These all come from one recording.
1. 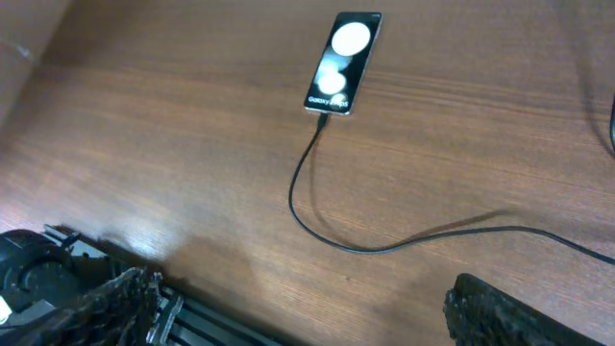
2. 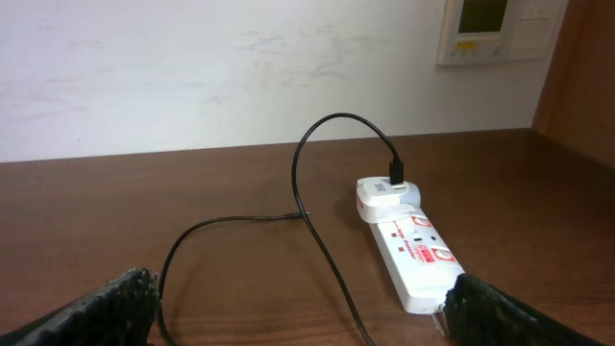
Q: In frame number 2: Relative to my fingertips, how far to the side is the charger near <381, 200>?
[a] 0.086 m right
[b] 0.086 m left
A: [a]
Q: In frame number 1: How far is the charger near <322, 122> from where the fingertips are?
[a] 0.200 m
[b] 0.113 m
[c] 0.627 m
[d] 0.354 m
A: [d]
